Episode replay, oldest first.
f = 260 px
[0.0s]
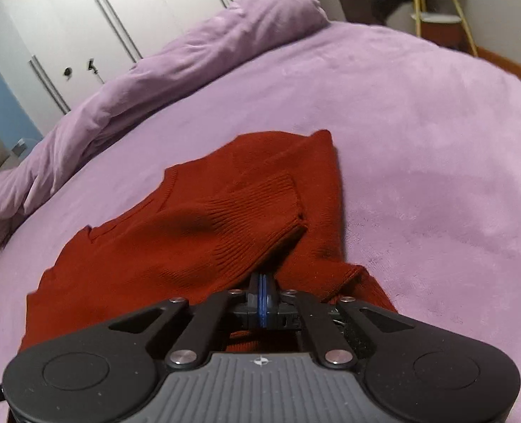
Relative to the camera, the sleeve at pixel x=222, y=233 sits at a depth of 0.194 m.
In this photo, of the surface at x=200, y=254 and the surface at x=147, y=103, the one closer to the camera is the surface at x=200, y=254.
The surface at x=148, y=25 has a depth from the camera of 1.453 m.
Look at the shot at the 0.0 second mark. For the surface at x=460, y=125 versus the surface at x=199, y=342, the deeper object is the surface at x=460, y=125.
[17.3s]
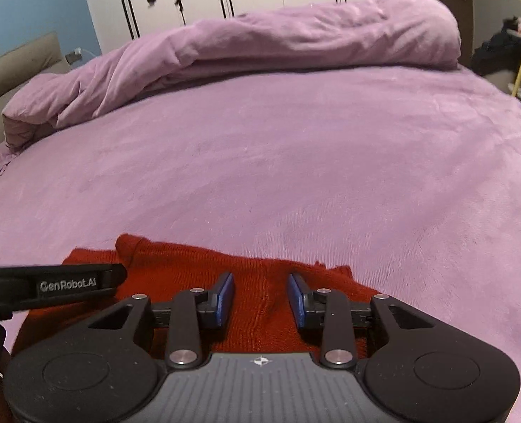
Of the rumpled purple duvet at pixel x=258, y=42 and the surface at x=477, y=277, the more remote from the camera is the rumpled purple duvet at pixel x=258, y=42.
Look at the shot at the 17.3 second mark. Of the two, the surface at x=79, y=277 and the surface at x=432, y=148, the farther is the surface at x=432, y=148.
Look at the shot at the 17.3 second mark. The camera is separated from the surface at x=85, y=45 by 1.526 m.
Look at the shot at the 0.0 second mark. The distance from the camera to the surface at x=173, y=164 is 0.352 m.
